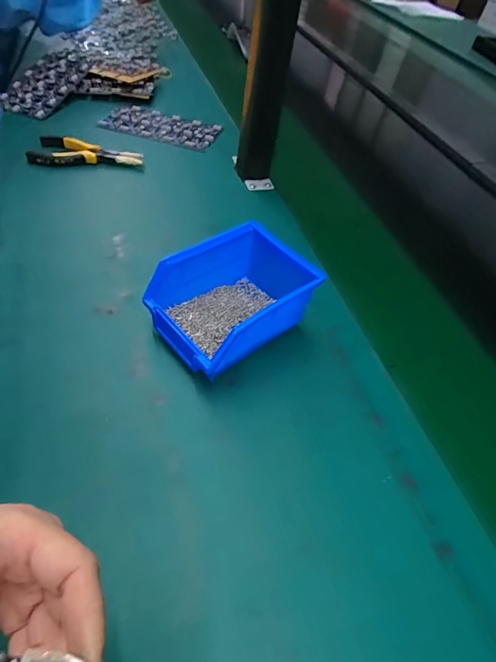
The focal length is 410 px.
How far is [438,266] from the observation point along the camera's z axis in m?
1.20

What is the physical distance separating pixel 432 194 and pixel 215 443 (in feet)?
3.46

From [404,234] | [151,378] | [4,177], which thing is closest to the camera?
[151,378]

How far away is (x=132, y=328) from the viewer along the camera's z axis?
1.336 feet

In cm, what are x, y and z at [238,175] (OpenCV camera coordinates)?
(-1.6, -23.8, 62.3)

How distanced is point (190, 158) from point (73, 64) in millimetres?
323

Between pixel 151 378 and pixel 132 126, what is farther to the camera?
pixel 132 126

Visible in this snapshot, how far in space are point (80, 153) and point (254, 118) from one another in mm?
254

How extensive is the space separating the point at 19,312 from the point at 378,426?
361 millimetres

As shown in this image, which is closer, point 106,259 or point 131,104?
point 106,259

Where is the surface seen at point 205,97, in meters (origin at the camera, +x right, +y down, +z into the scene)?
(-0.096, -0.519, 0.899)

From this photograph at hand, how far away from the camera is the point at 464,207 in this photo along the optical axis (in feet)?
3.64

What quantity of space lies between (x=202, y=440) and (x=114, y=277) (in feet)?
0.70

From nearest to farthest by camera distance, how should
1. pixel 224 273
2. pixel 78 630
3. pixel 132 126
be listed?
pixel 78 630 → pixel 224 273 → pixel 132 126

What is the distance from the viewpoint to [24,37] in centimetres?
72.6

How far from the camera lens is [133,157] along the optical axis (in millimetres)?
594

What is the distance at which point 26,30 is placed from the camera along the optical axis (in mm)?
705

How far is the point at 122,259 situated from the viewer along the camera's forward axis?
470 mm

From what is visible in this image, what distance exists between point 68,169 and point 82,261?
0.667 feet

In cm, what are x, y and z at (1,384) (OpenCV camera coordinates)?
(-21.1, 4.6, 34.4)

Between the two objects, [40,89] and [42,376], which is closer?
[42,376]

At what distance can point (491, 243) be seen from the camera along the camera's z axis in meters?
1.11

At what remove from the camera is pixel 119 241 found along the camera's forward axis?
490 mm
